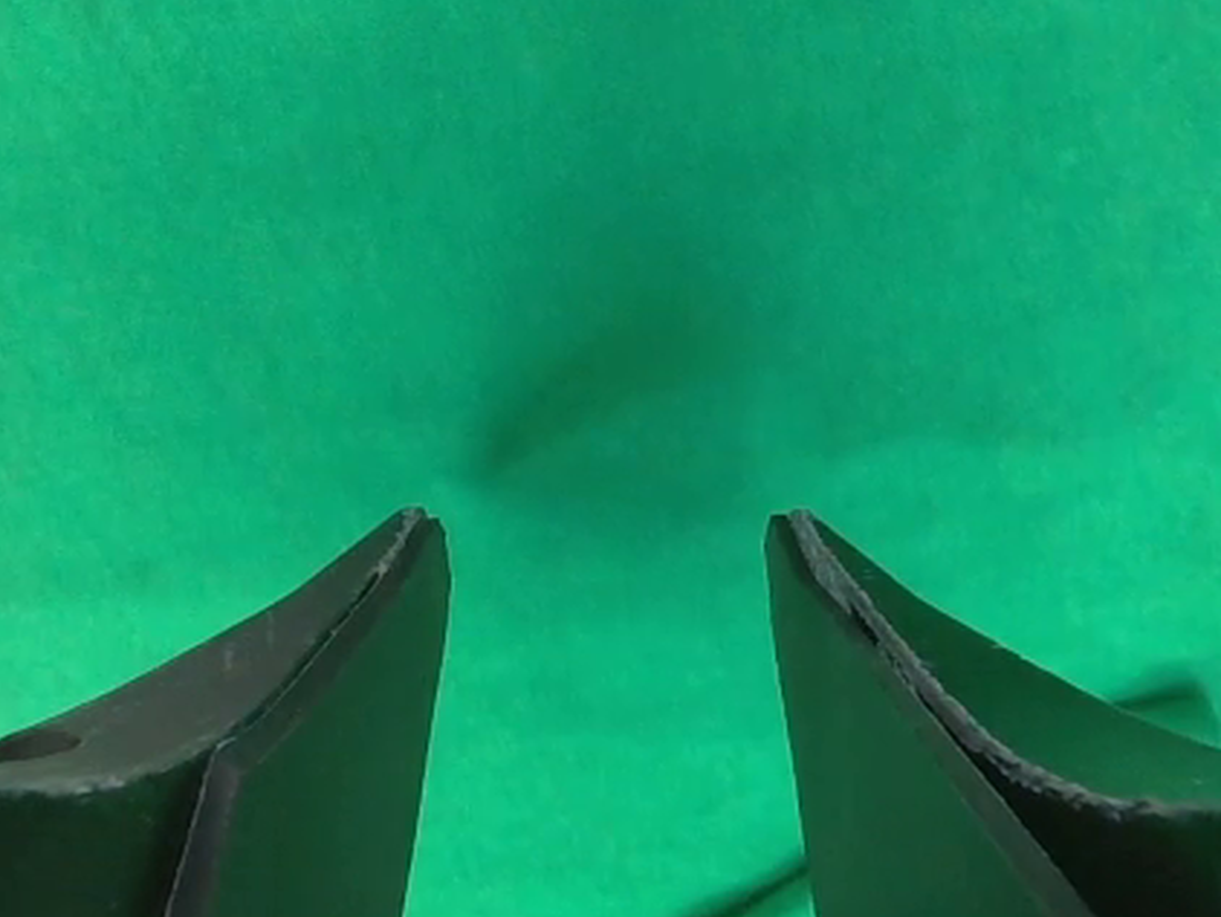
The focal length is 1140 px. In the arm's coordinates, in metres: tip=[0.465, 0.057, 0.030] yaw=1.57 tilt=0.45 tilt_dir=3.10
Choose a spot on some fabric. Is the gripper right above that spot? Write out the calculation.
Fabric: at (632, 122)
Going straight down, the gripper lands at: (601, 478)
Offset right in the picture ≈ 0.004 m
Offset up in the picture ≈ 0.051 m
Picture right, in the arm's axes = (cos(yaw), sin(yaw)) = (cos(1.57), sin(1.57)) = (0.001, 1.000)
Picture up, in the arm's axes = (-sin(yaw), cos(yaw)) = (-1.000, 0.001)
Move = offset right × picture right + offset up × picture up = 0.004 × (0.001, 1.000) + 0.051 × (-1.000, 0.001) = (-0.051, 0.004) m
New position = tip + move = (0.465, 0.057) + (-0.051, 0.004) = (0.414, 0.061) m
Distance to move = √((-0.051)² + 0.004²) = 0.051 m
Lined up (within 0.02 m)? 0.051 ≥ 0.02, so no
